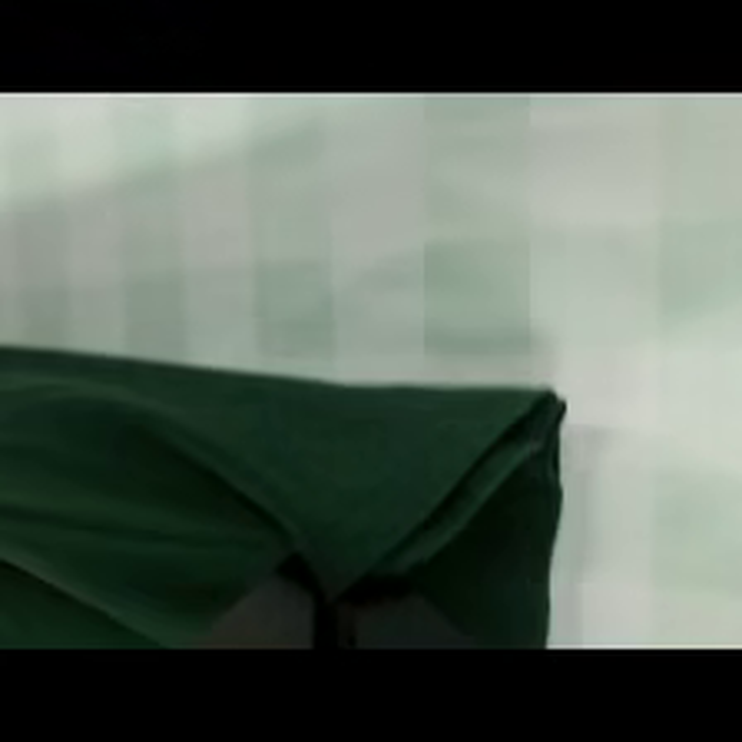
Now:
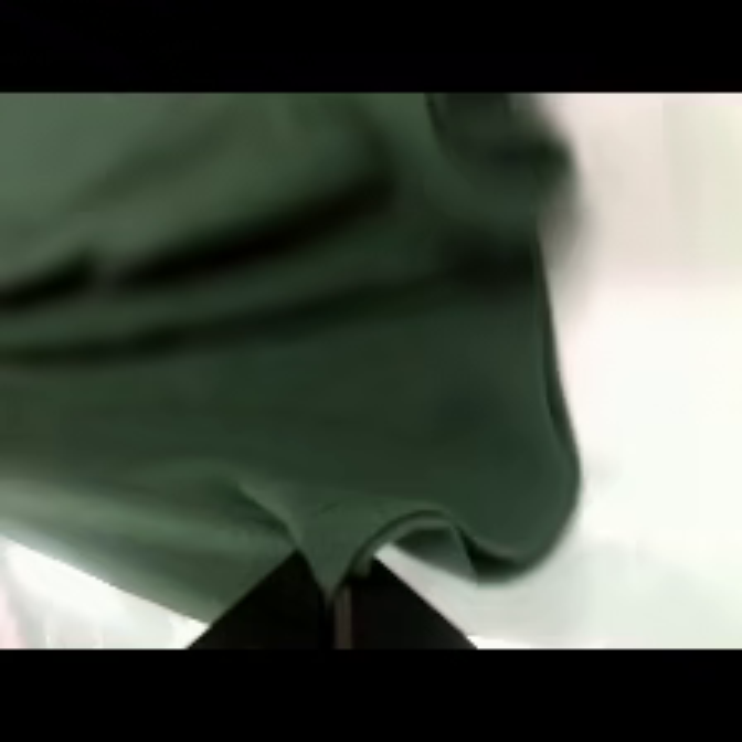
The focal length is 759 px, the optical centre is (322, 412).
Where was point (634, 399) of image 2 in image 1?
out of view
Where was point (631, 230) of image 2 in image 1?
out of view
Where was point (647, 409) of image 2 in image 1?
out of view
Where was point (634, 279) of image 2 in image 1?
out of view
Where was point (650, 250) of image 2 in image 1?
out of view
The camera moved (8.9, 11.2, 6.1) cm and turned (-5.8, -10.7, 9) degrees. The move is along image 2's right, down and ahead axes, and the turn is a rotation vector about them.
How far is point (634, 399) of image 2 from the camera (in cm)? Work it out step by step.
Same point in image 1: out of view, so can't triangulate
Estimated depth: about 20.0 cm
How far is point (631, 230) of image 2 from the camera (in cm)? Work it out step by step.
Same point in image 1: out of view, so can't triangulate
Estimated depth: about 18.5 cm
